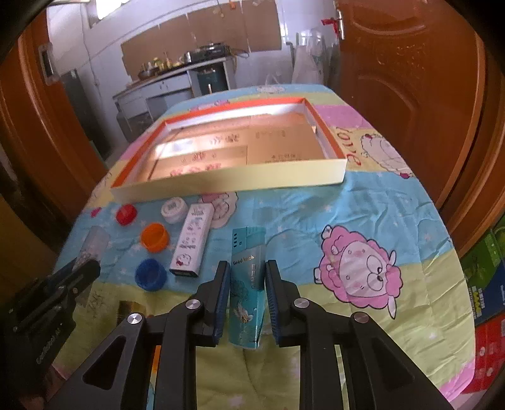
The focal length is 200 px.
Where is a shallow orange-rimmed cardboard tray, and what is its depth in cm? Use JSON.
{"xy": [244, 168], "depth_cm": 19.0}
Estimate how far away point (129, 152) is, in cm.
36.1
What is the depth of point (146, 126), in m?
1.720
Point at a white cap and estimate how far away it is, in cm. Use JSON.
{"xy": [174, 209], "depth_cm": 19.8}
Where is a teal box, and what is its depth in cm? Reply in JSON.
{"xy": [248, 244], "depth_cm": 11.9}
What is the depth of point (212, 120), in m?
0.365
